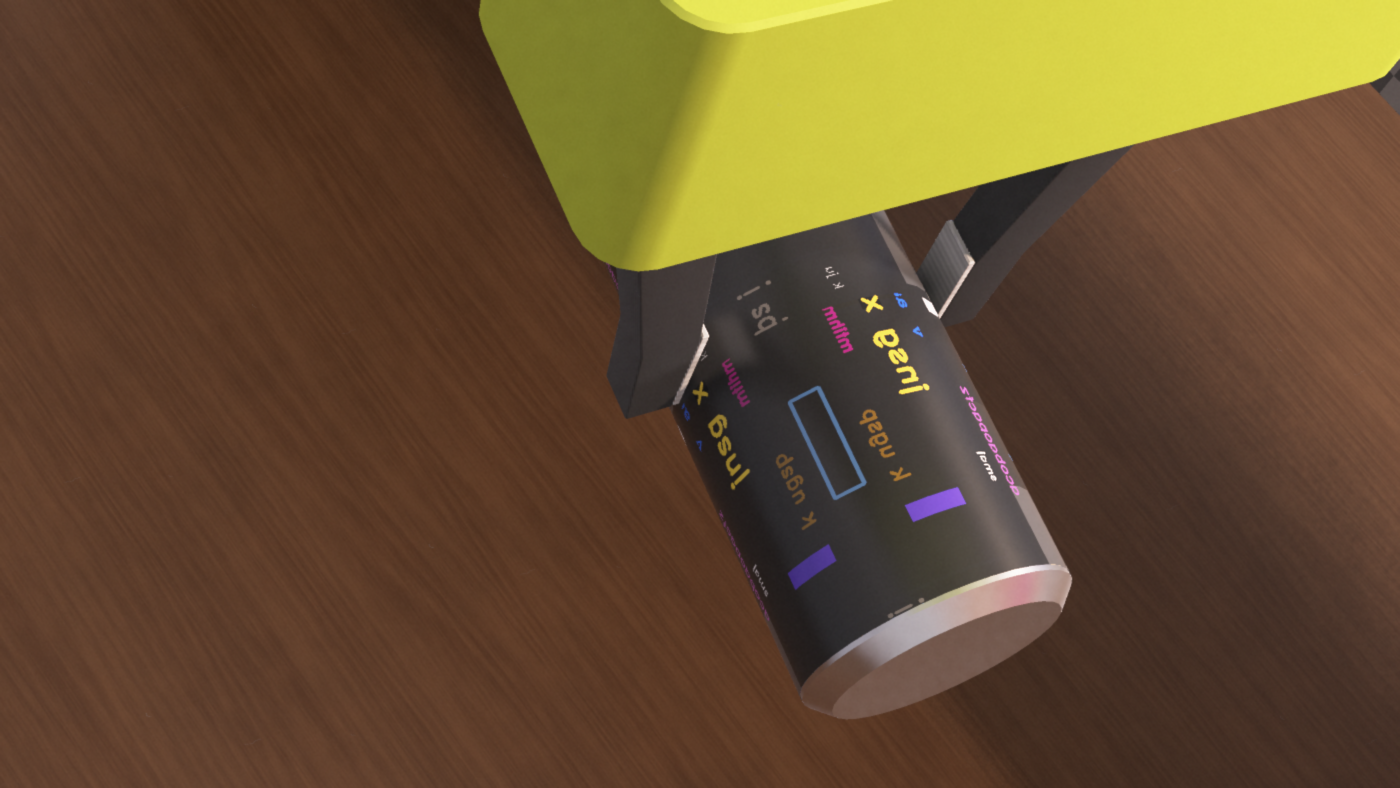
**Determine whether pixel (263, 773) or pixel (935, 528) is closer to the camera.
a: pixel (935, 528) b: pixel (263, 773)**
a

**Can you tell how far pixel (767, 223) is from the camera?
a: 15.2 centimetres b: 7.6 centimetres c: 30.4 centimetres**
c

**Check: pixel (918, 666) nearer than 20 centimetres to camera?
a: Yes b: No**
b

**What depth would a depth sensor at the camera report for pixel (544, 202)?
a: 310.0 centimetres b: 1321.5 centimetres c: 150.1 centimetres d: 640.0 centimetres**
c

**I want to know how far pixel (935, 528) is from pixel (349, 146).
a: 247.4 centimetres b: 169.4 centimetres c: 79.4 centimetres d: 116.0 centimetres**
d

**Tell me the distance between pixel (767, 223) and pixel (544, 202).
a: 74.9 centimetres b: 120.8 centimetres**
b

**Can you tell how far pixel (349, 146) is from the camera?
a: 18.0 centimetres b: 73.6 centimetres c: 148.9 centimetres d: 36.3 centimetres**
c

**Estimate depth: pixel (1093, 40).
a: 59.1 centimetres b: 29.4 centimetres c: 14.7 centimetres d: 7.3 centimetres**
b

